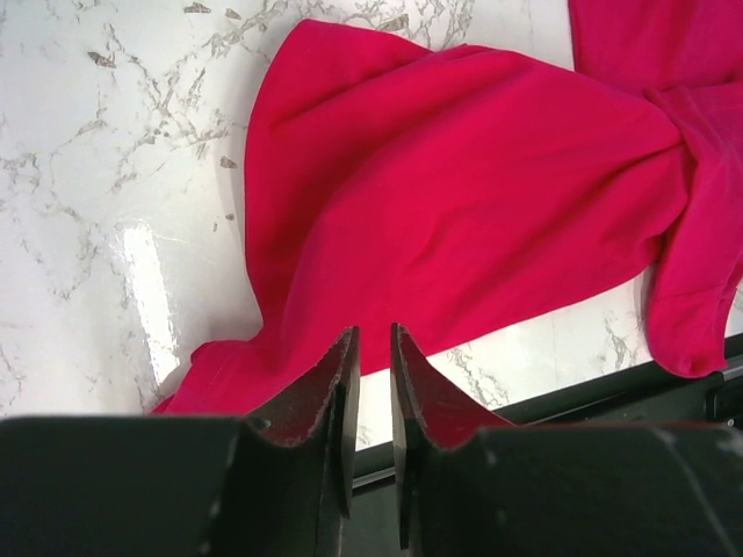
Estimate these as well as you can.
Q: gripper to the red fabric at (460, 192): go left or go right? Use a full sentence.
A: The red fabric at (460, 192) is positioned to the gripper's right.
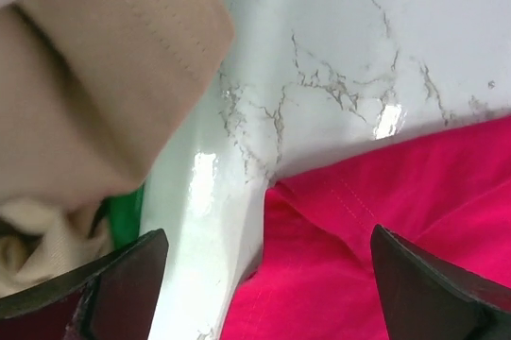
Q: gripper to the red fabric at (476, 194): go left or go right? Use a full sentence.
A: The red fabric is positioned to the gripper's right.
